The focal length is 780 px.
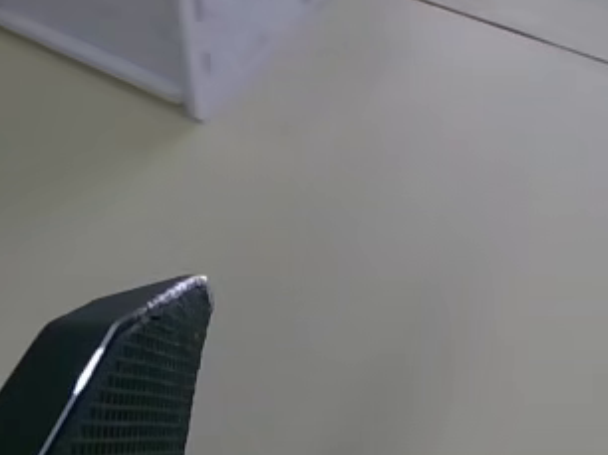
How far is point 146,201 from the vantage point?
310mm

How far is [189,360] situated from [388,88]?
27.1 centimetres

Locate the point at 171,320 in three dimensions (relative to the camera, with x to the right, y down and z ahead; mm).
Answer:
(-15, 11, 91)

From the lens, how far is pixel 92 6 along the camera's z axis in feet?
1.066

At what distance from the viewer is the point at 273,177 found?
0.317 m

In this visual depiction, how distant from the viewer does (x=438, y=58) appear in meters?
0.363

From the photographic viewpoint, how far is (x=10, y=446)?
0.063 metres

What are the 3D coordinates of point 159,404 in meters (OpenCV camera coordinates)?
(-0.015, 0.019, 0.085)

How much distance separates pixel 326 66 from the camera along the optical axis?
359 millimetres

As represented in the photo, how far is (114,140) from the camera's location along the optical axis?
0.331 m

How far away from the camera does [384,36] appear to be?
0.372 meters

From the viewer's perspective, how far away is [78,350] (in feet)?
0.239

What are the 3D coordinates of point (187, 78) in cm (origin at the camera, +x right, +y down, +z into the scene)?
(-4.5, -6.0, 32.0)
